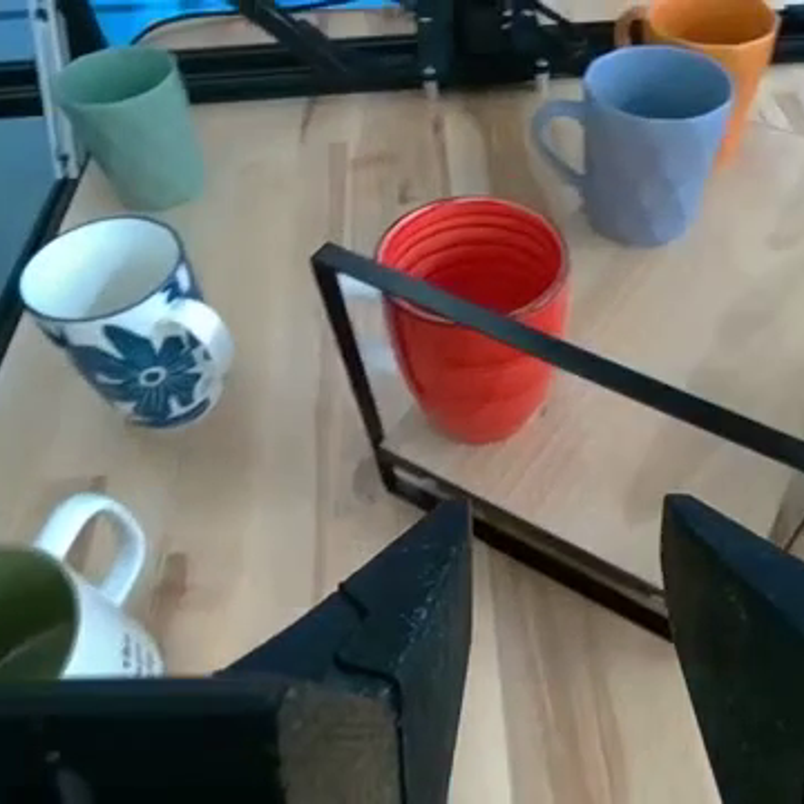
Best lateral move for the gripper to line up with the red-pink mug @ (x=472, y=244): left.
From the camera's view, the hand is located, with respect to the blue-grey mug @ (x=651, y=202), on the left.
